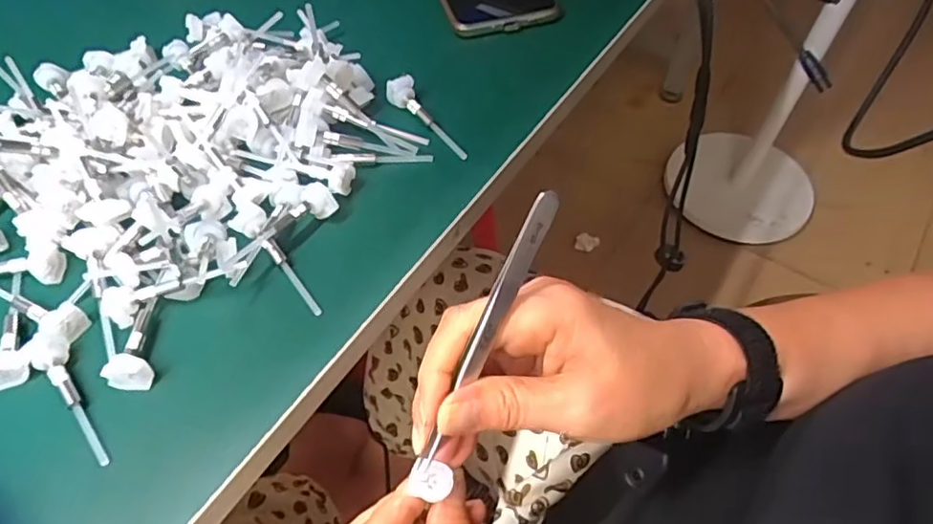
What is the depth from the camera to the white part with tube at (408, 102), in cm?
35.8
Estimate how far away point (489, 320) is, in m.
0.241
